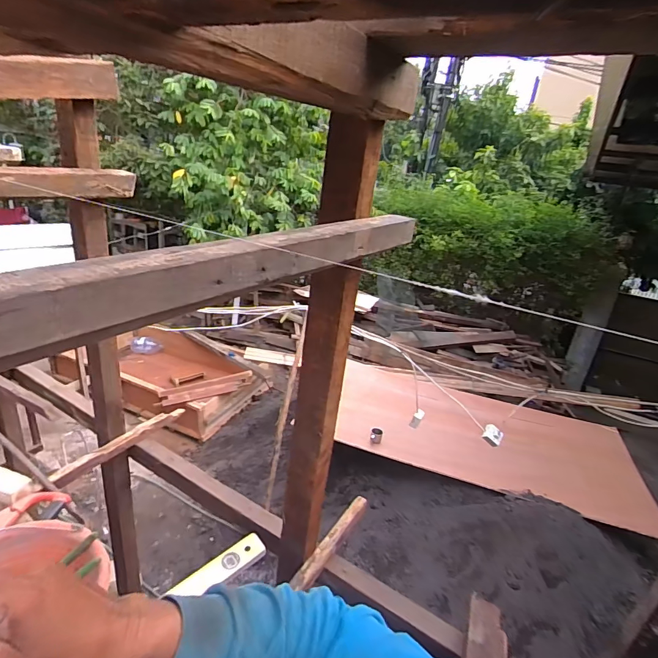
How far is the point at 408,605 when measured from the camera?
878 mm

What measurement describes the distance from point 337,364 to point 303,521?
367 millimetres

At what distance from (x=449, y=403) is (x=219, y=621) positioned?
224.9 cm

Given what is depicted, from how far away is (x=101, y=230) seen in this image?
1.011 metres

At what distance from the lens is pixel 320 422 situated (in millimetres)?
770

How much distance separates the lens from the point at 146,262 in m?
0.319

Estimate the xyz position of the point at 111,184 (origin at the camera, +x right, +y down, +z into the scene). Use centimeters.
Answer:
(-50.9, -33.8, 95.7)

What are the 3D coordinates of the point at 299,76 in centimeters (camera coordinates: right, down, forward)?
(-2.8, -23.6, 38.1)

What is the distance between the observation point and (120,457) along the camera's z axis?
128.2cm

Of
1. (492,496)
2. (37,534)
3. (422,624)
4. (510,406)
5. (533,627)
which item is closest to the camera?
(37,534)

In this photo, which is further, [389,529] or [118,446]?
[389,529]

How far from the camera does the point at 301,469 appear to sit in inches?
32.29

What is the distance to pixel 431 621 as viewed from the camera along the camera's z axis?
847mm

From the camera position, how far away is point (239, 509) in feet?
3.484

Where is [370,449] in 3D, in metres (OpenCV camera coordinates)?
(0.272, 0.781, 2.653)

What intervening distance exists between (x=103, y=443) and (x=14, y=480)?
26.1cm

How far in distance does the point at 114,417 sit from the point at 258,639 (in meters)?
1.012

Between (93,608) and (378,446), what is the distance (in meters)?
2.479

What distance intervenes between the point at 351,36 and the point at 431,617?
3.340ft

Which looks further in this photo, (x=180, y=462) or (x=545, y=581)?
(x=545, y=581)

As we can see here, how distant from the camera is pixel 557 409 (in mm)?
2529

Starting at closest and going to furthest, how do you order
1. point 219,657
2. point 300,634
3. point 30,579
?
point 30,579 < point 219,657 < point 300,634

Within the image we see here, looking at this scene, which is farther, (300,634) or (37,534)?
(37,534)
